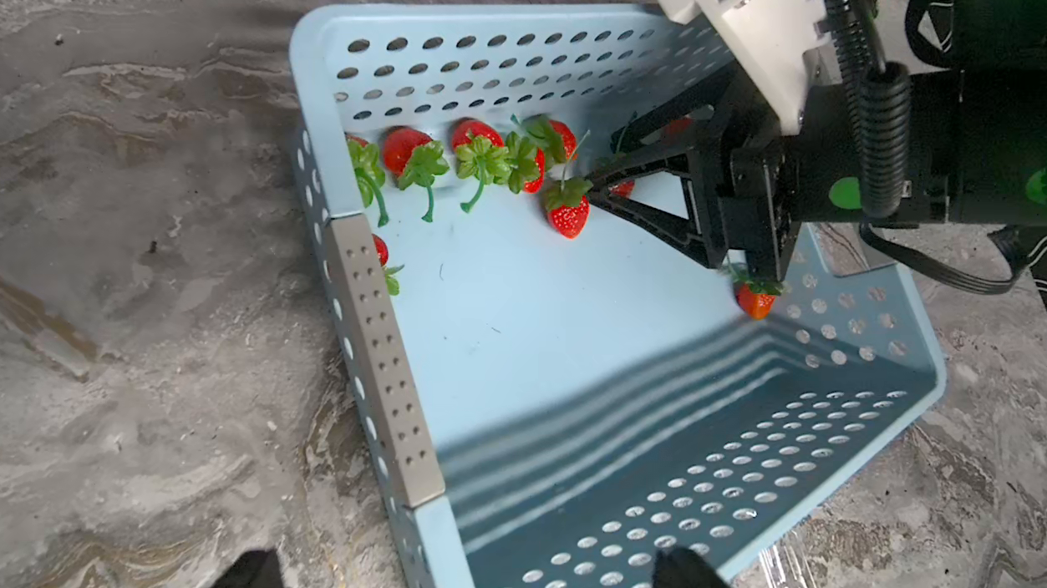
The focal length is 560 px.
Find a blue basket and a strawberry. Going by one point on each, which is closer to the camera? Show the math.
Blue basket: at (594, 421), depth ≈ 29.1 cm
Strawberry: at (415, 156), depth ≈ 25.7 cm
Depths: 25.7 < 29.1
Answer: strawberry
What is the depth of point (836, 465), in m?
0.260
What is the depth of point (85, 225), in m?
0.207
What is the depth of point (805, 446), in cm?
28.1
